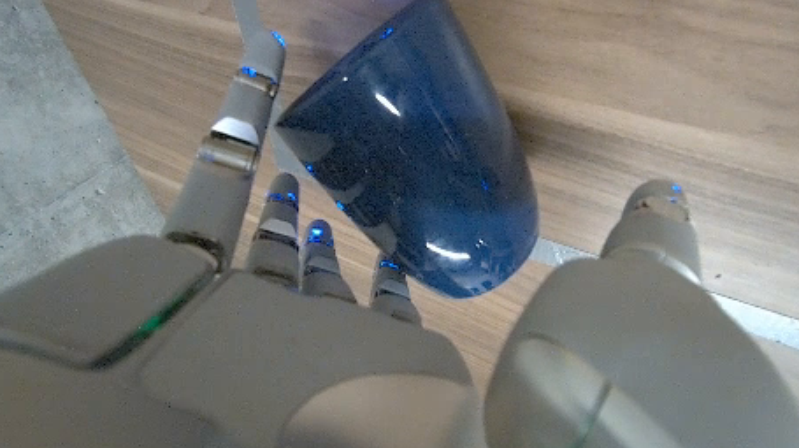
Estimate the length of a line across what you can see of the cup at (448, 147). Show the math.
True size ≈ 7.3 cm
Edges: (359, 227), (499, 102)
Size in the image = √((499 − 359)² + (227 − 102)²) = 188 px
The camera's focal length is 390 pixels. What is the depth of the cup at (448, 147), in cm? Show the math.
Depth = focal length × true size / size in the image = 390 × 7.3 / 188 = 15.1 cm
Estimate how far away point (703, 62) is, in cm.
14.5
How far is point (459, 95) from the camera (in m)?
0.140
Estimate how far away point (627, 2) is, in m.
0.144
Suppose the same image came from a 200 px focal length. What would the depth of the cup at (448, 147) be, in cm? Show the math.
Depth = focal length × true size / size in the image = 200 × 7.3 / 188 = 7.8 cm
